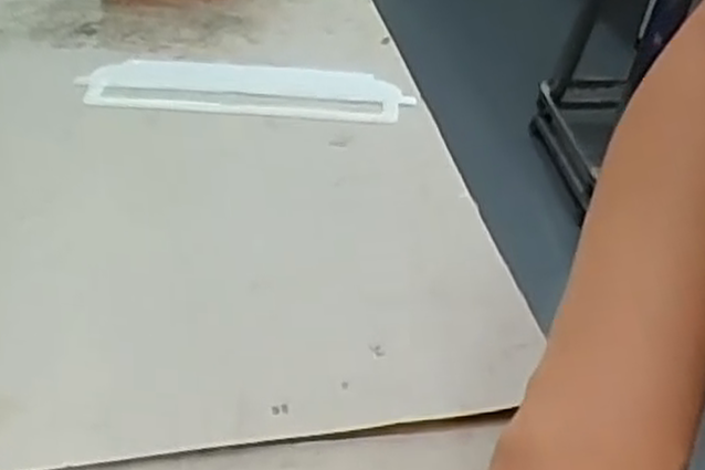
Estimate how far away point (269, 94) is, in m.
0.504
